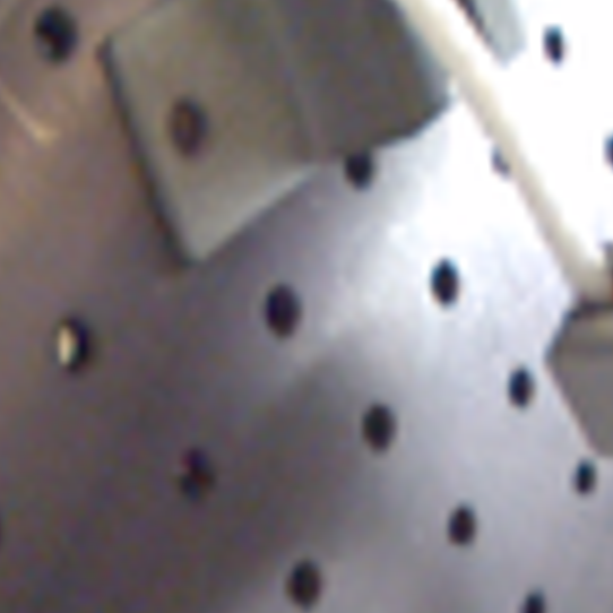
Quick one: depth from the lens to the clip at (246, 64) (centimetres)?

The clip at (246, 64) lies at roughly 13.9cm from the camera.

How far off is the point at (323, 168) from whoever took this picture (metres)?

The depth of the point at (323, 168) is 0.150m.

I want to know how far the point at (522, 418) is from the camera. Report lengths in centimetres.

Relative to the camera, the point at (522, 418) sits at a depth of 17.3cm.

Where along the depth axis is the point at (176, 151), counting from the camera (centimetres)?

From the lens, the point at (176, 151) is about 13.4cm away.

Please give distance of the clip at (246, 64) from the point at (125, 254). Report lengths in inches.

The clip at (246, 64) and the point at (125, 254) sit about 1.1in from each other.

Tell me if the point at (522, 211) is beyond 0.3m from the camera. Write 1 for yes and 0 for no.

0

